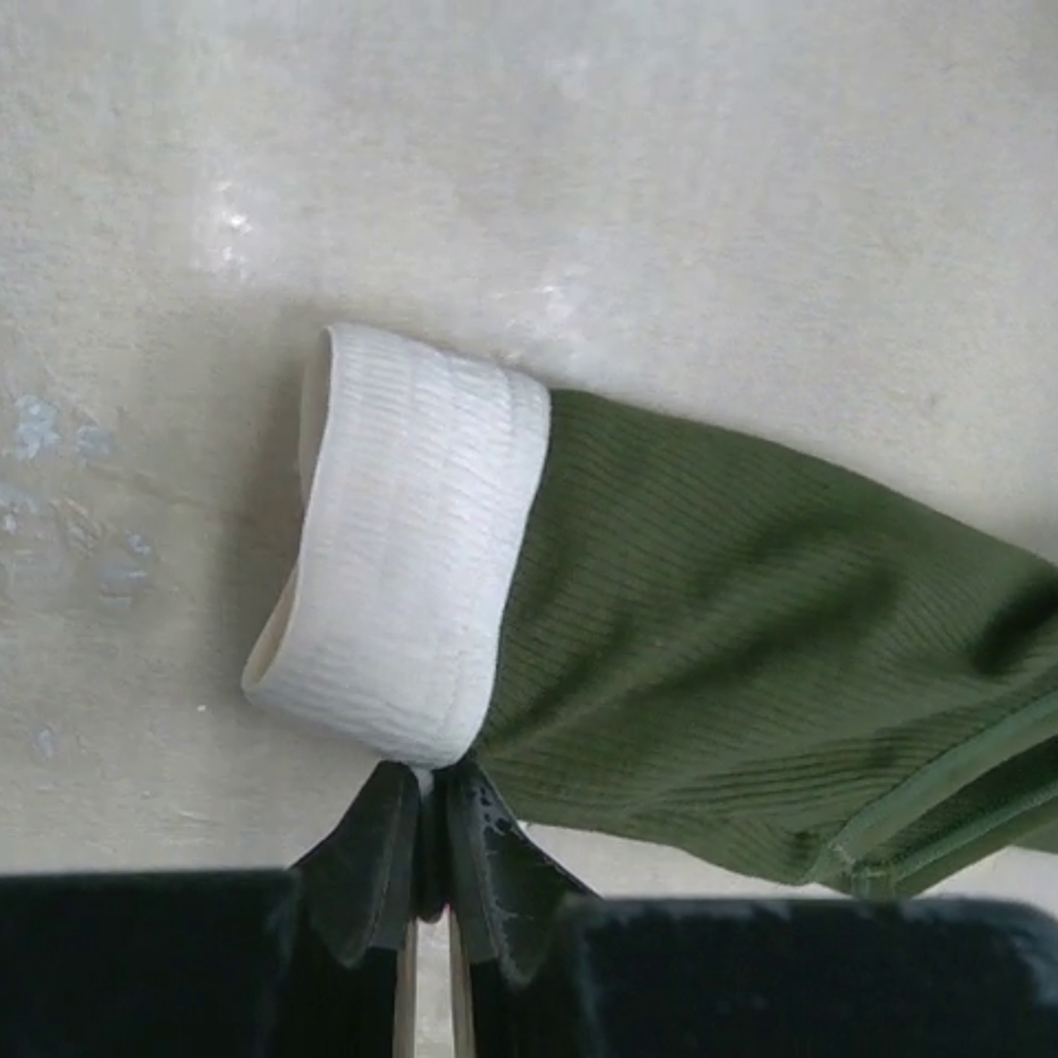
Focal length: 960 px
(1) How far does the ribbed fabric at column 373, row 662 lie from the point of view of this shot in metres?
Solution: 0.126 m
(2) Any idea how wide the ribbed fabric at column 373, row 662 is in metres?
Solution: 0.029 m
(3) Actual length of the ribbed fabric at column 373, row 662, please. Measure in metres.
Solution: 0.054 m
